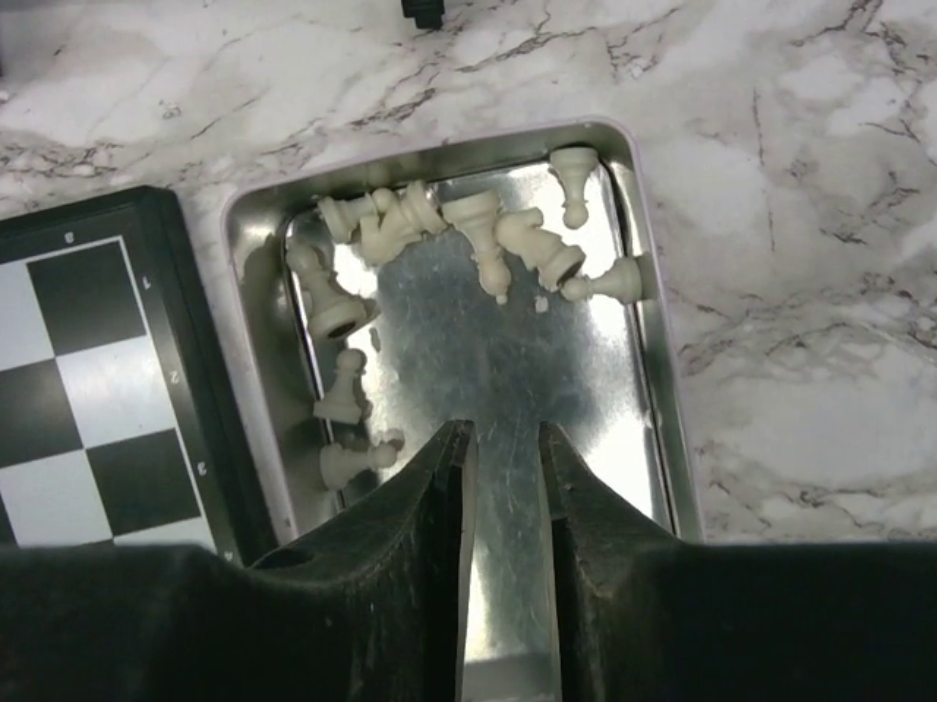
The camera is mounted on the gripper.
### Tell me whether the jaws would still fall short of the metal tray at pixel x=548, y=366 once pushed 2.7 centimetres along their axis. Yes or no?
yes

